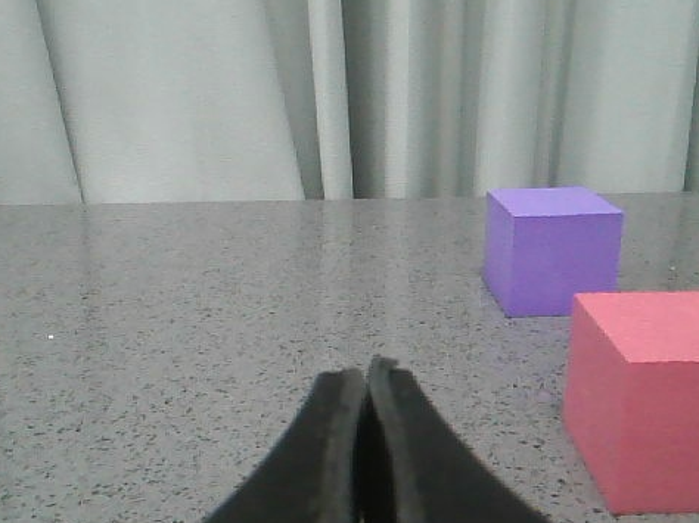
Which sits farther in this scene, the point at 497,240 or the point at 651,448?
the point at 497,240

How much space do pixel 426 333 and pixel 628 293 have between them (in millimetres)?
127

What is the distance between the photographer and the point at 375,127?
25.63 inches

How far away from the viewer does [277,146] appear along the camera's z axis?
2.119 ft

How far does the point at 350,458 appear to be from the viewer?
91 mm

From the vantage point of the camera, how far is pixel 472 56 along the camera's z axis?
64.0 cm

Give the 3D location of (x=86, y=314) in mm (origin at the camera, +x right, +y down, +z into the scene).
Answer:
(-152, 31, 423)

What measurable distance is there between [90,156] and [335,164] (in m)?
0.22

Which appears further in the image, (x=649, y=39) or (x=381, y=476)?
(x=649, y=39)

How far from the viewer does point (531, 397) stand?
0.33m

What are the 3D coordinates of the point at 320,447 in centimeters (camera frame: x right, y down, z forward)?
(-0.4, 2.3, 9.1)

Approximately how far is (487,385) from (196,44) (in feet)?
1.35

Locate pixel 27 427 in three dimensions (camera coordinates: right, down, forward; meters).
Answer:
(-0.136, 0.070, 0.311)

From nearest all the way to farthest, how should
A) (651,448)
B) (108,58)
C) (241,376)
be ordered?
(651,448) → (241,376) → (108,58)

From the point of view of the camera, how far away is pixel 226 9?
599 millimetres

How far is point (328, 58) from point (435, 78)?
0.10m

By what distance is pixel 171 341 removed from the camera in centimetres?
38.7

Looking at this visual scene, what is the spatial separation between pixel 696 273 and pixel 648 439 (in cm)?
26.6

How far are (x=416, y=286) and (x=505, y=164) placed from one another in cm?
24.7

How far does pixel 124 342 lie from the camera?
0.39 metres

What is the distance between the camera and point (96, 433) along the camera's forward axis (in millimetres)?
305

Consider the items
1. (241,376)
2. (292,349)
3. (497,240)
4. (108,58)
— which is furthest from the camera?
(108,58)

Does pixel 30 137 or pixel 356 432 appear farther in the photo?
pixel 30 137
